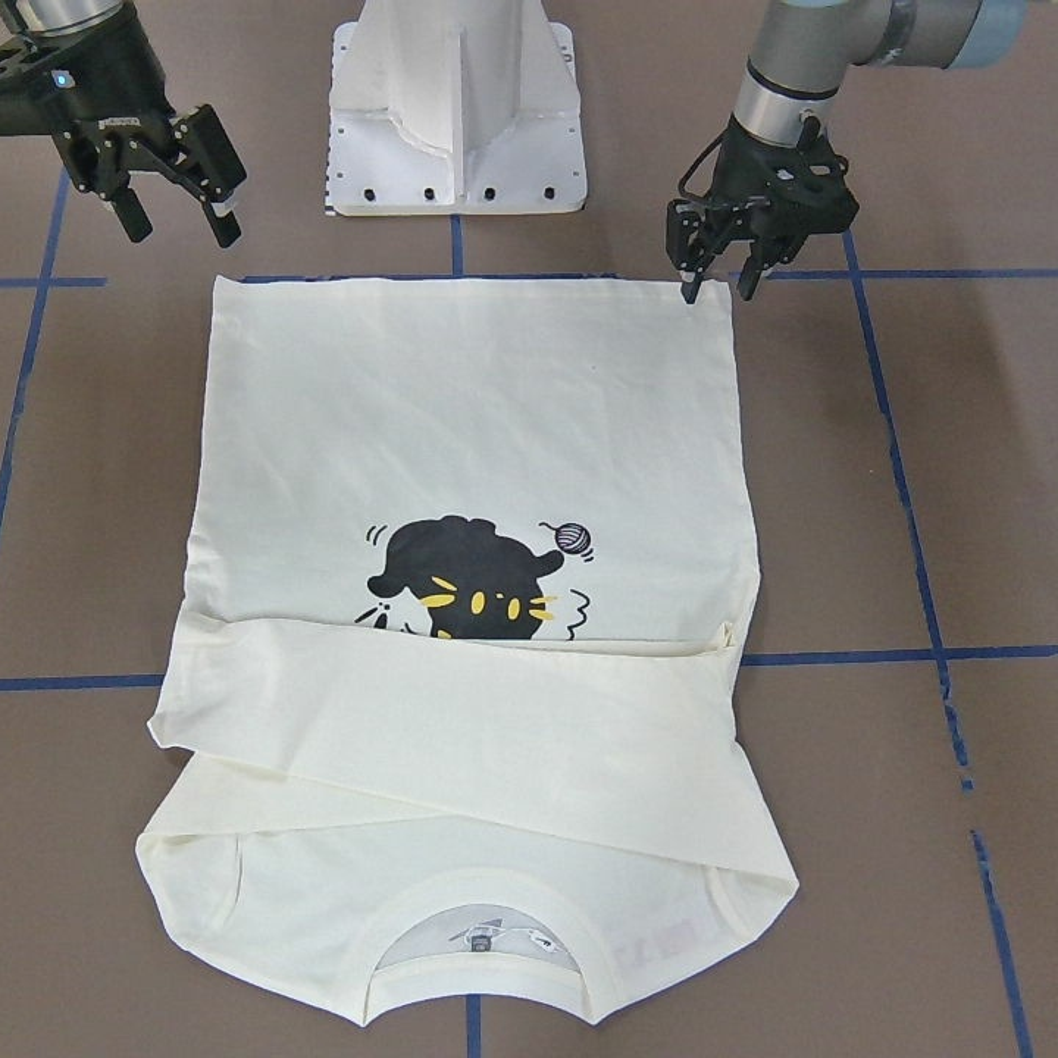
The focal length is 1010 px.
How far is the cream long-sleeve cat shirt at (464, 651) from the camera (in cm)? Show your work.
True size ≈ 45.7 cm
Edges: (181, 651), (748, 651)
Size in the image = 748 − 181 = 567 px
Distance from the camera = focal length × true size / size in the image = 1010 × 45.7 / 567 = 81.4 cm
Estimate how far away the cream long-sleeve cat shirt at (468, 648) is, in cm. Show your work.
True size ≈ 65.5 cm
Edges: (468, 276), (468, 1020)
Size in the image = 1020 − 276 = 744 px
Distance from the camera = focal length × true size / size in the image = 1010 × 65.5 / 744 = 88.9 cm
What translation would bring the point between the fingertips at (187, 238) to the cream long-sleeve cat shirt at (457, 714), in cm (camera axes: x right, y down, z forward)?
21.4, 37.9, 0.9
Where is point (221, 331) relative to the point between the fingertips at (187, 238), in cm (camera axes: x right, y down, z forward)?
-1.8, 4.4, 14.5
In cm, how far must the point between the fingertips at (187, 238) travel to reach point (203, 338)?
16.6
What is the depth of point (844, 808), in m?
0.803
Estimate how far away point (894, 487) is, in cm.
92.5
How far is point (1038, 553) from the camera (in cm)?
90.3
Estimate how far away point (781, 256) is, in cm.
93.5
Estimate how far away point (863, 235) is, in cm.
104.8
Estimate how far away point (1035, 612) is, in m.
0.879
